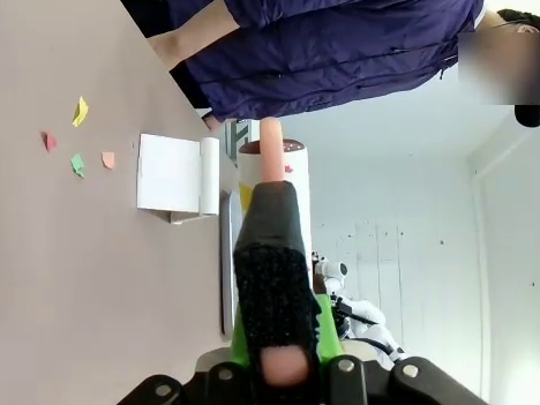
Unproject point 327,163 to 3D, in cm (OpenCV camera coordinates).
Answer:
(64.9, -44.8, 468.6)

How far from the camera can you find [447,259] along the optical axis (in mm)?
4130

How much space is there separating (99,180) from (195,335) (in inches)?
15.60

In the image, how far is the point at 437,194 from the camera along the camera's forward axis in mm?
4314

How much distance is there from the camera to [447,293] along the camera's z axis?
403.7 centimetres

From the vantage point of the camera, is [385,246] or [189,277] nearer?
[189,277]

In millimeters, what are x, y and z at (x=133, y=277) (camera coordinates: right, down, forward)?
(-171, 93, 495)

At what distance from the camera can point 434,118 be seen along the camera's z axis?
3681mm

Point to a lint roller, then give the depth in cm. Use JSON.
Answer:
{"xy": [271, 242], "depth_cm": 9.9}

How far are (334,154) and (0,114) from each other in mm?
4438

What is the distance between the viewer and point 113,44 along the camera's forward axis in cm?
45.6

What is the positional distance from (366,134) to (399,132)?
34.8cm

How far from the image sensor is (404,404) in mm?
96

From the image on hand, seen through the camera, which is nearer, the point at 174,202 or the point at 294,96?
the point at 174,202

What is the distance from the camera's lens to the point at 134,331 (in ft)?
1.584

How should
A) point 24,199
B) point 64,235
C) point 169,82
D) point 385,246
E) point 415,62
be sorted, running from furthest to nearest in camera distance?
point 385,246 > point 415,62 > point 169,82 > point 64,235 > point 24,199

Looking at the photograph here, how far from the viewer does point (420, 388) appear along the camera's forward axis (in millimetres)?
93

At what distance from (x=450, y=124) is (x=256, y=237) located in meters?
4.065
